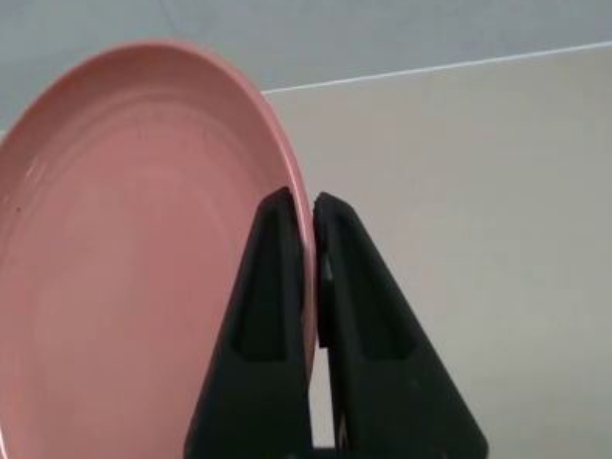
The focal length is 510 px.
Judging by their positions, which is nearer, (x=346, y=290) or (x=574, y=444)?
(x=346, y=290)

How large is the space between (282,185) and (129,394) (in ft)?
0.264

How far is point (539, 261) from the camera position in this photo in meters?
0.417

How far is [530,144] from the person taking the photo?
532 mm

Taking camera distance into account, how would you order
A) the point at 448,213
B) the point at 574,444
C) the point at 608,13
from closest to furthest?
the point at 574,444 < the point at 448,213 < the point at 608,13

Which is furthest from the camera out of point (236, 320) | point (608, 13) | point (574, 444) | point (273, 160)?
point (608, 13)

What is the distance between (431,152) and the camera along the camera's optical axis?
56.8cm

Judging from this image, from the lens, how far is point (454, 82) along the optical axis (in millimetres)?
669

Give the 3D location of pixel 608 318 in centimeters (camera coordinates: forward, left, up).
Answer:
(36.4, -20.9, -6.2)

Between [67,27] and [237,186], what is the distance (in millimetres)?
878

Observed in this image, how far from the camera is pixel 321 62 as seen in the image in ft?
2.501

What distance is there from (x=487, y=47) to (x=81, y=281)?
0.657 m

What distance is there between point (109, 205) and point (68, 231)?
0.76 inches

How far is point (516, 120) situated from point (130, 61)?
1.685ft

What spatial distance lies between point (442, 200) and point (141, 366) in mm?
405

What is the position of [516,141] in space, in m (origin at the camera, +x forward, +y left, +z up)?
(0.542, -0.219, 0.092)

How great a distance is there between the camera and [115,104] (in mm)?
159

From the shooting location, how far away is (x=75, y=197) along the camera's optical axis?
16.7cm

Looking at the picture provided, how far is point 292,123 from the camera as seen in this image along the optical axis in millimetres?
717

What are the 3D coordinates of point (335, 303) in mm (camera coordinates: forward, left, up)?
(89, -5, -13)

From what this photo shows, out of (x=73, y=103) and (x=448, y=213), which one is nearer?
(x=73, y=103)

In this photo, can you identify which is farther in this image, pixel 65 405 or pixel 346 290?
pixel 65 405

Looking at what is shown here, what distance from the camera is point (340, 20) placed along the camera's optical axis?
0.706 m
